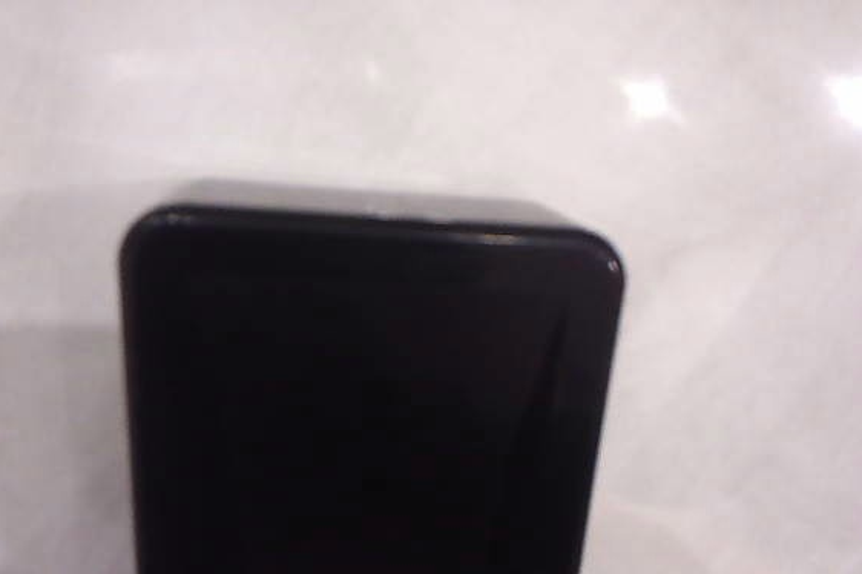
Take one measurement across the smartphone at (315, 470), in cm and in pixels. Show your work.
Actual span ≈ 5.5 cm
Endpoints: (132, 470), (592, 470)
Apparent span = 592 - 132 = 460 px
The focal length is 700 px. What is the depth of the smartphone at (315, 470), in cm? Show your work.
Depth = focal length * actual span / apparent span = 700 * 5.5 / 460 = 8.4 cm
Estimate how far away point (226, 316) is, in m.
0.08
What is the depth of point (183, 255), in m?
0.08
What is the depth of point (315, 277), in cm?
7.9
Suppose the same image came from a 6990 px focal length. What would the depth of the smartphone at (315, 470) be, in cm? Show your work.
Depth = focal length * actual span / apparent span = 6990 * 5.5 / 460 = 83.6 cm
